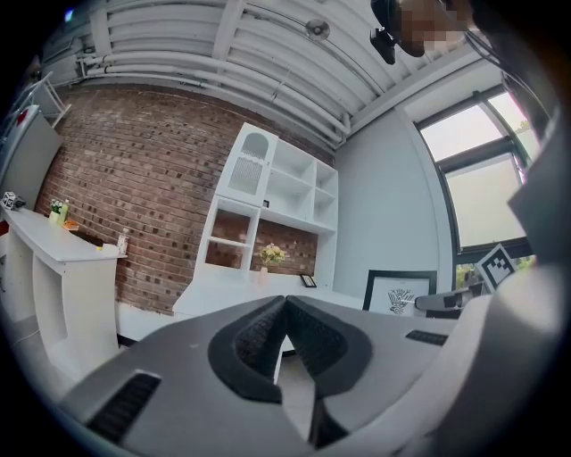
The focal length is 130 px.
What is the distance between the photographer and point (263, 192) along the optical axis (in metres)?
0.85

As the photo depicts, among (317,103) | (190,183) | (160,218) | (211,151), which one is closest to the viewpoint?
(160,218)

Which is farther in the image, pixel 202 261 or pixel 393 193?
pixel 393 193

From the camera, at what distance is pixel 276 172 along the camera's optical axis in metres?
0.96

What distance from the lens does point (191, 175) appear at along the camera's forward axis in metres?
0.92

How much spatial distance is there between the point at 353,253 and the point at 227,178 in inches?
51.82

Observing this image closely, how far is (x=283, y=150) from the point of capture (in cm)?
109.3

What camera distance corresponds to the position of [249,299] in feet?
1.81

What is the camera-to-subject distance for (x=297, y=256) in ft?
4.18

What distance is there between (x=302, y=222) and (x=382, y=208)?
32.14 inches

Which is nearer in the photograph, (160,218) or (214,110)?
(160,218)

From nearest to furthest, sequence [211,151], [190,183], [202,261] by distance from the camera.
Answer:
1. [202,261]
2. [190,183]
3. [211,151]

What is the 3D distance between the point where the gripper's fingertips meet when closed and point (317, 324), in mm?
44

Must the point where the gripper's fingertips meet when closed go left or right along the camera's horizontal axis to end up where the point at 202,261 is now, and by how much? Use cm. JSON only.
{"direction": "left", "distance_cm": 45.0}

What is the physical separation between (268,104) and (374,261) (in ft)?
6.47

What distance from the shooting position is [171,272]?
76.3cm

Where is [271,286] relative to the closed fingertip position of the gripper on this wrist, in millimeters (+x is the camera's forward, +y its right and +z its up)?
(755, -95, -363)

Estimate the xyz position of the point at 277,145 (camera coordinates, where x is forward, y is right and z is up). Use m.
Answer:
(1.050, -0.056, 0.684)

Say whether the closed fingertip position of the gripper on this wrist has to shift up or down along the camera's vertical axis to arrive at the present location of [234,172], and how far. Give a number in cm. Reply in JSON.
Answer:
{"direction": "up", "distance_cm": 38.7}

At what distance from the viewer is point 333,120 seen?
49.14 inches

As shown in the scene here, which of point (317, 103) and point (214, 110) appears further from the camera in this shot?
point (317, 103)

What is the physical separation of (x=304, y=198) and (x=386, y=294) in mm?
993

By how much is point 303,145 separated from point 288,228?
1.13 meters

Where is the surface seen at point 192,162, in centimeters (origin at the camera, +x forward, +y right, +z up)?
(93.1, -76.7, 52.5)

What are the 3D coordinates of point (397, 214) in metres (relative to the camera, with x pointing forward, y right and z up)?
(0.972, 0.987, 0.098)

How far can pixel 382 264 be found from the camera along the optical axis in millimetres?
1002

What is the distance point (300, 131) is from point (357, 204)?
1.19m
